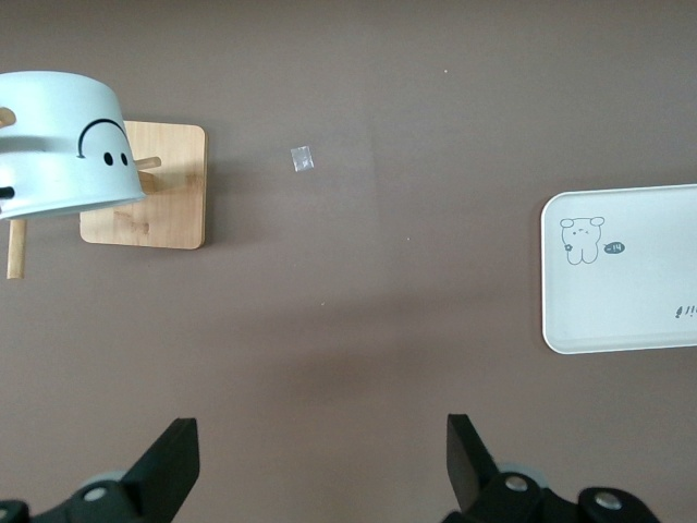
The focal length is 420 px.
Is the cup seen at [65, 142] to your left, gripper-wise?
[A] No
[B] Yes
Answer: B
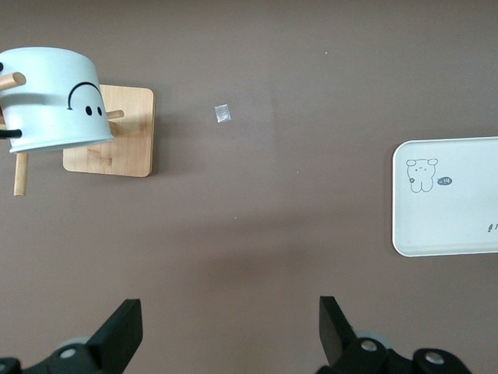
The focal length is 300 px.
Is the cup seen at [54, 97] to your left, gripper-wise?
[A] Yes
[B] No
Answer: A
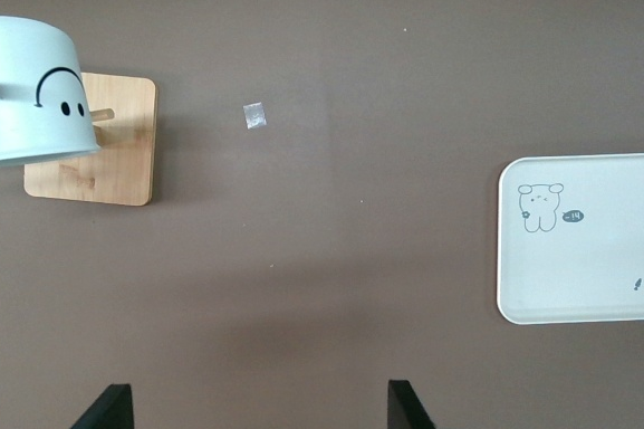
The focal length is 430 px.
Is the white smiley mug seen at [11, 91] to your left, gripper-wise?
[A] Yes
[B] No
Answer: A
